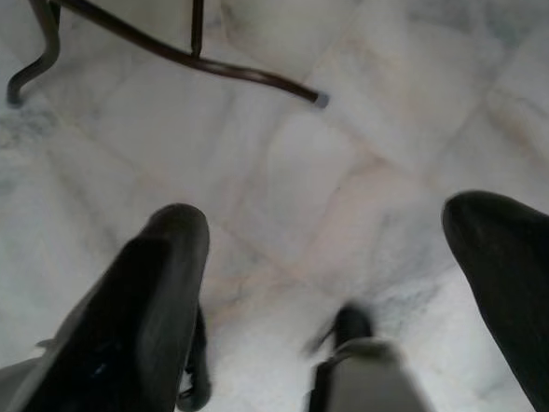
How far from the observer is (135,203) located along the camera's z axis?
0.71 meters

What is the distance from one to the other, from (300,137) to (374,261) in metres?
0.25

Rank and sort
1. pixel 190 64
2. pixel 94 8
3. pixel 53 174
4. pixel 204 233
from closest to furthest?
1. pixel 204 233
2. pixel 94 8
3. pixel 190 64
4. pixel 53 174

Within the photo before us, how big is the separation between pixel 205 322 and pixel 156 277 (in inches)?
25.28

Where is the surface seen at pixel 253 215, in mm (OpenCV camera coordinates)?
(-36, 18, 673)

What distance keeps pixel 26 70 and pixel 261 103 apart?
40.9 cm

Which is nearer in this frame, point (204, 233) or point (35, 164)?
point (204, 233)

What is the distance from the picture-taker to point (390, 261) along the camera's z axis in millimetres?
630

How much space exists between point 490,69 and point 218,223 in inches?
21.59

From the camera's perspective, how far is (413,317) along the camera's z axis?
61.8 centimetres

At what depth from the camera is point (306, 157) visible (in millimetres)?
668

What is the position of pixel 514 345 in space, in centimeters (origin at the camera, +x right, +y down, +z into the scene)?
(4.9, 2.8, 7.5)

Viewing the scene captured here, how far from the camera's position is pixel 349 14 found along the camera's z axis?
2.251ft

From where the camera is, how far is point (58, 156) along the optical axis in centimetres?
75.4

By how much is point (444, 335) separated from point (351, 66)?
48.6cm

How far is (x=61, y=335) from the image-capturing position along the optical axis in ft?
0.20

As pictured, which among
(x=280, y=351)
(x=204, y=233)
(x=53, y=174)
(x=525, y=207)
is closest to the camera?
(x=525, y=207)

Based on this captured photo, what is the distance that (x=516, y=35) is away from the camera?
64.0cm

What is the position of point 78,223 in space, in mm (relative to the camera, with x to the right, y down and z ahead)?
(-377, 33, 730)

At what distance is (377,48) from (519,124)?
277mm

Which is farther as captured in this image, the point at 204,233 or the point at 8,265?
the point at 8,265

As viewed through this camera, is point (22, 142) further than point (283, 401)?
Yes

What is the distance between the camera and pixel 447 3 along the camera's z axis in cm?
66.3
